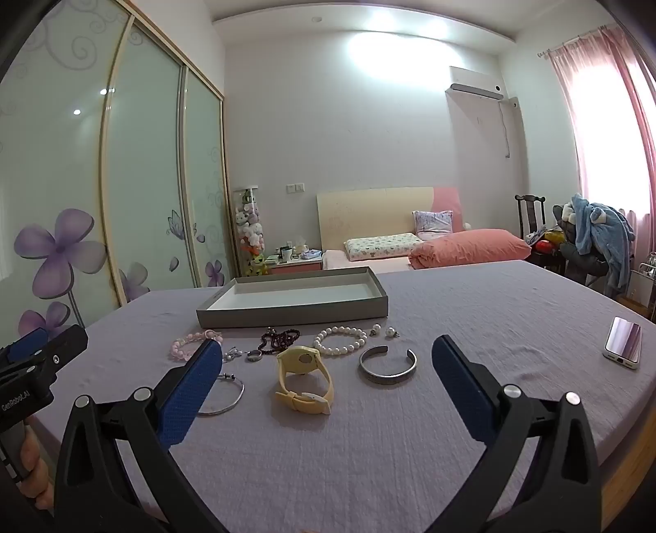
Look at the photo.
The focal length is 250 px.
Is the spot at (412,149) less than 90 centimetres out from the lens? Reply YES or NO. NO
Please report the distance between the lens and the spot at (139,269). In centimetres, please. Close to 105.1 centimetres.
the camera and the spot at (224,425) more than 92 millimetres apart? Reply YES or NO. YES
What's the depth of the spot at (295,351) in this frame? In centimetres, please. Roughly 26.3 centimetres.
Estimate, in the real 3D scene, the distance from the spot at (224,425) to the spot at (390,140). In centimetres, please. I get 264.0 centimetres.
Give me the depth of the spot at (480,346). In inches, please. Around 10.6 inches.
